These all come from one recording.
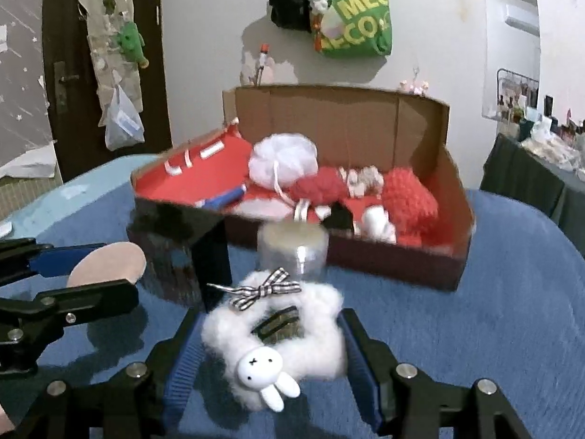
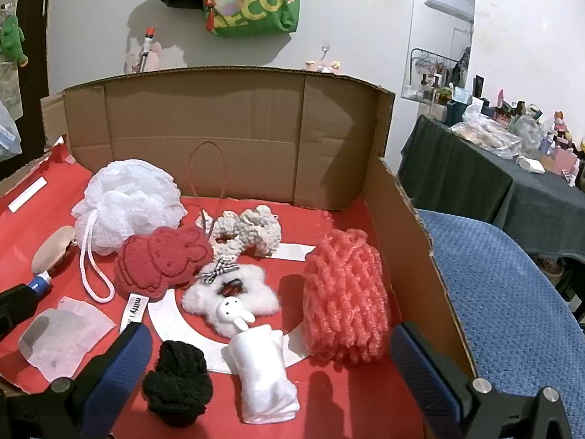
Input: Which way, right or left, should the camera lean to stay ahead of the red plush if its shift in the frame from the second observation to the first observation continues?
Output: right
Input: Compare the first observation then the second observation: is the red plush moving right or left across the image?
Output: left
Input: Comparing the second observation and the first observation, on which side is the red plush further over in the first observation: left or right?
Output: right
